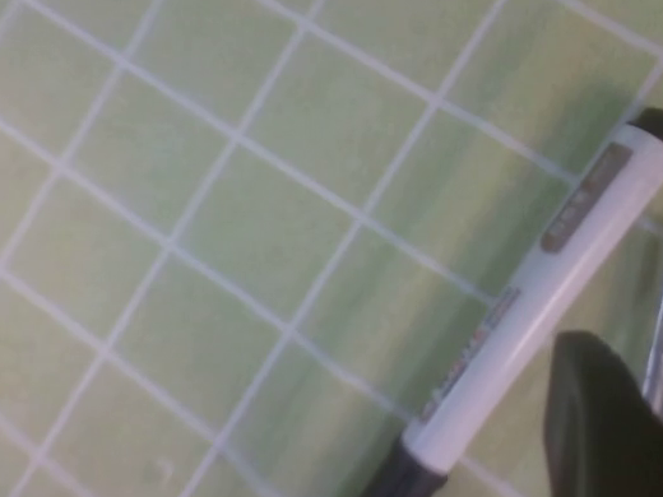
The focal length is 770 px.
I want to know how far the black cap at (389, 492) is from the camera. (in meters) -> It's roughly 0.209 meters from the lens.
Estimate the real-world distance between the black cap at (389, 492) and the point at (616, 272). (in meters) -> Best guess: 0.086 meters.
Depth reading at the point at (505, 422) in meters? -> Roughly 0.213 meters from the viewpoint.
